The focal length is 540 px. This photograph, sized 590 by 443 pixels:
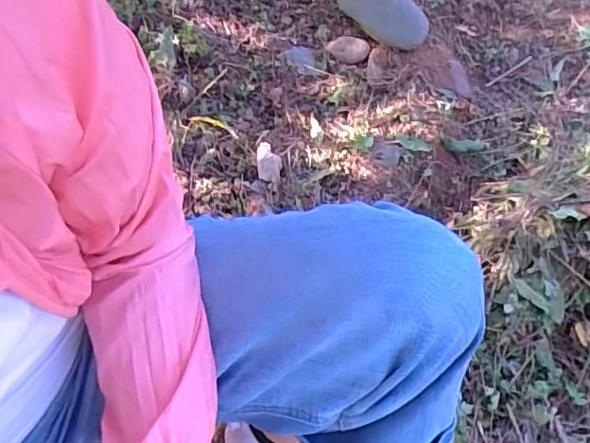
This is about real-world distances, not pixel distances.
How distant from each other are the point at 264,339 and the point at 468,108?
0.874m

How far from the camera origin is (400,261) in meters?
0.354

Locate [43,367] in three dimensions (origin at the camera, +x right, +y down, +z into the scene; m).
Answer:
(-0.192, 0.112, 0.412)

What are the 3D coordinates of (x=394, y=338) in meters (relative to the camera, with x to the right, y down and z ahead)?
(0.065, 0.076, 0.350)

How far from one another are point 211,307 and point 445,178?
2.393 feet

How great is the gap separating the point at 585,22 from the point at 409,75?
498 millimetres

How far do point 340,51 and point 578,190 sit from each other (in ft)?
1.679

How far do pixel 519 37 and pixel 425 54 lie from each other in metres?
0.281

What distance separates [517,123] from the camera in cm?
113.1

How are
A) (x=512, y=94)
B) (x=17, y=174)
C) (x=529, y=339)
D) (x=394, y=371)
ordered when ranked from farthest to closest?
(x=512, y=94), (x=529, y=339), (x=394, y=371), (x=17, y=174)

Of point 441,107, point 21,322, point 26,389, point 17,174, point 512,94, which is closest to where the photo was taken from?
point 17,174

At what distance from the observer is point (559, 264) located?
0.910 metres

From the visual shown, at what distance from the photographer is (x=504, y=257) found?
956mm

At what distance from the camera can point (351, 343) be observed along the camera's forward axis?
36.1 centimetres

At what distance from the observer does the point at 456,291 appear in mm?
350

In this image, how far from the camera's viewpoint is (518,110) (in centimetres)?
114.7

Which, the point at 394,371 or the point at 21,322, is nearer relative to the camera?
the point at 21,322

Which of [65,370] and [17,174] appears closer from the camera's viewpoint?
[17,174]

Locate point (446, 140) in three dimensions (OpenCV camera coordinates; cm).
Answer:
(28.9, -15.4, 102.7)

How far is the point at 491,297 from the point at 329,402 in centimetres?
64.8

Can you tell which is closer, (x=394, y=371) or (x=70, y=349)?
(x=394, y=371)

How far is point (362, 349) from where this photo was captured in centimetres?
36.1

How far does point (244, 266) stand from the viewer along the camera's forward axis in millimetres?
406
